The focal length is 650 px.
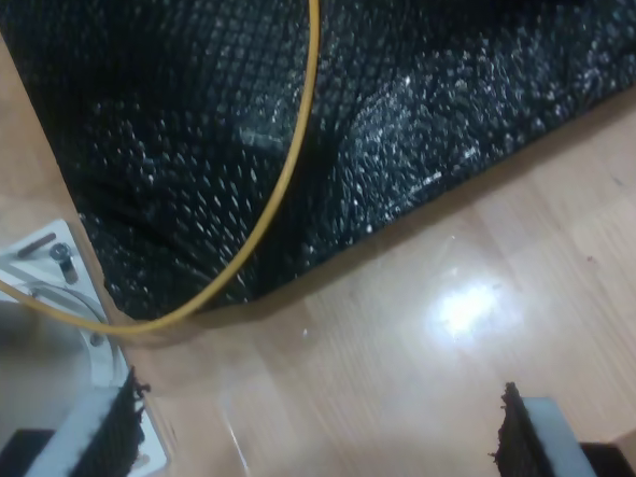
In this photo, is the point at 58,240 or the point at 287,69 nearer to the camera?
the point at 287,69

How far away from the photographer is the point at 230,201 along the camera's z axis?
0.397 metres

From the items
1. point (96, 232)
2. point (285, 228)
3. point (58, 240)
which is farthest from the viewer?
point (58, 240)

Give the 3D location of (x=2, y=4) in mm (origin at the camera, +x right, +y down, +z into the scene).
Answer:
(-222, -164, 466)

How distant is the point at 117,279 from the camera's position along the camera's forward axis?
0.414 meters

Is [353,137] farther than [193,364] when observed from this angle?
No

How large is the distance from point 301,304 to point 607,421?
0.655ft

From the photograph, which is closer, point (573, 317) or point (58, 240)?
point (573, 317)

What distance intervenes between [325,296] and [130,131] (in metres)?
0.163

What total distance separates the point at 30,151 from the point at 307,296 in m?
0.244

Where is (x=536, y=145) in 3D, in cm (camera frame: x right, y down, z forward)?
(14.0, -6.0, 42.3)

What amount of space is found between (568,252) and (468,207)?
0.221 ft

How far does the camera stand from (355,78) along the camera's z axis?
1.296ft

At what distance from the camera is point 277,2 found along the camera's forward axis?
41.5 cm

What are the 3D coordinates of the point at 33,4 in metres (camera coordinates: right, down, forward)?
(-0.194, -0.160, 0.453)

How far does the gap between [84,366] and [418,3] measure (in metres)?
0.311

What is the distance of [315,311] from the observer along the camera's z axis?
431 millimetres

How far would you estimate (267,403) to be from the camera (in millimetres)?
432

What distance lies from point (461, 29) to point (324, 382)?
0.235m

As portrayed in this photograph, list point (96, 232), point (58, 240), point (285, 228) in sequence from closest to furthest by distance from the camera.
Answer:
point (285, 228) < point (96, 232) < point (58, 240)

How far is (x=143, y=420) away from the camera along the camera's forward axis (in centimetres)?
44.6

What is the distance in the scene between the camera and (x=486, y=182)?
16.72 inches

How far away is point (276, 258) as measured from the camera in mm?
389
